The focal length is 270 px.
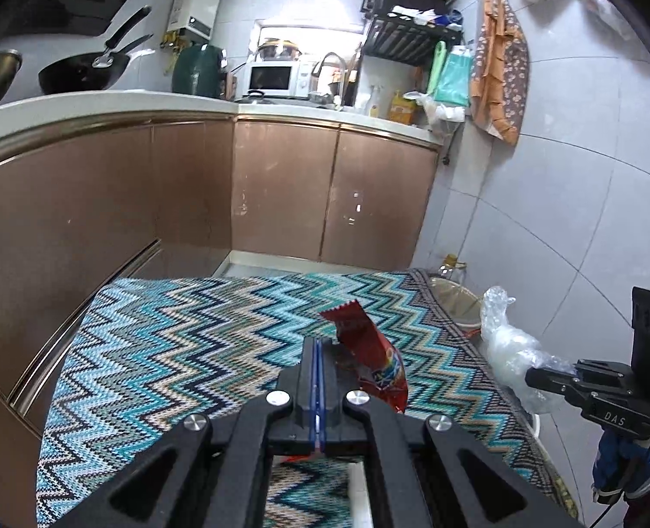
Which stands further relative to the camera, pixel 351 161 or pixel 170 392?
pixel 351 161

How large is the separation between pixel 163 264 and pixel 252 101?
1.012 m

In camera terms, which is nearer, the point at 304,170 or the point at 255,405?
the point at 255,405

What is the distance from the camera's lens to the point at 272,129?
1010 mm

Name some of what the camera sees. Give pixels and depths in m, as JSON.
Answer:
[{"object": "zigzag-patterned tablecloth", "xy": [183, 365], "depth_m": 0.264}, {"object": "red snack wrapper", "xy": [372, 356], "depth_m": 0.114}]

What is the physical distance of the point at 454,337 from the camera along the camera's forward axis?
1.224 ft

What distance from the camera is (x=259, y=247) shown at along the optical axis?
128.9 cm

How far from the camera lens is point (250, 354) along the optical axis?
30.1 centimetres

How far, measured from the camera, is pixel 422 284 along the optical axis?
1.564 feet

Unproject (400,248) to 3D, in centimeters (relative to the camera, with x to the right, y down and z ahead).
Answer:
(36.7, -7.9, 126.9)

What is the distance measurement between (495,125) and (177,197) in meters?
1.072

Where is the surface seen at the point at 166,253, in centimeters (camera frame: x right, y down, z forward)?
(-45.1, -3.3, 66.6)

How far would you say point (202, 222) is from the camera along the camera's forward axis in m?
0.893

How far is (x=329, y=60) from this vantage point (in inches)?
49.31

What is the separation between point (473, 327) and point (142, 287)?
85.5 cm

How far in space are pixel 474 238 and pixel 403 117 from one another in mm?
826

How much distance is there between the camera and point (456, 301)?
932 millimetres

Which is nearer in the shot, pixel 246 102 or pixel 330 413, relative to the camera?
pixel 330 413
